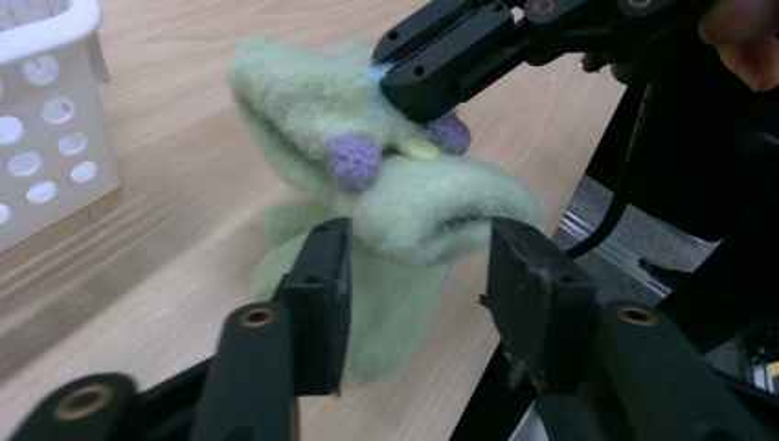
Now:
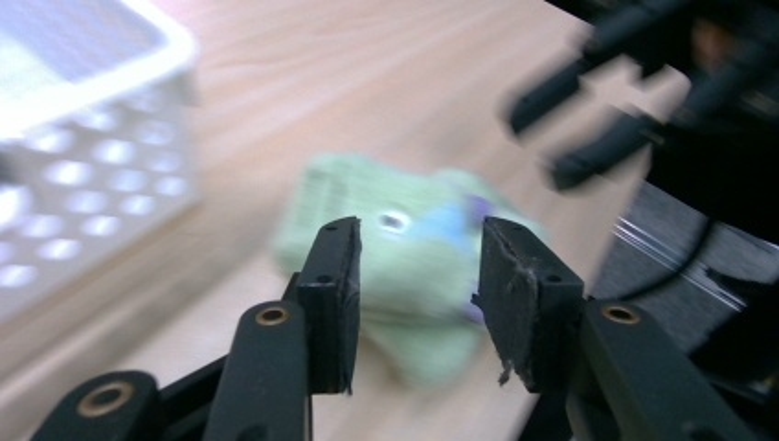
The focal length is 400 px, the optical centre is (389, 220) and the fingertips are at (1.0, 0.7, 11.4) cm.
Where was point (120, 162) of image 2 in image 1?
[13, 142]
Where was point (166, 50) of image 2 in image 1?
[66, 14]
